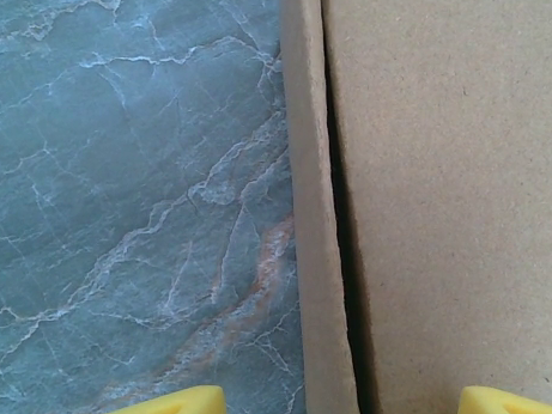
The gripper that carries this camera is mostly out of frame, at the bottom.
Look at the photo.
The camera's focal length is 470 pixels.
Is the plain brown cardboard paper box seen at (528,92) left or right of the robot hand?
Right.
What vertical correction in the tool frame aligns the tool tip with the plain brown cardboard paper box in cm?
5.2 cm up.
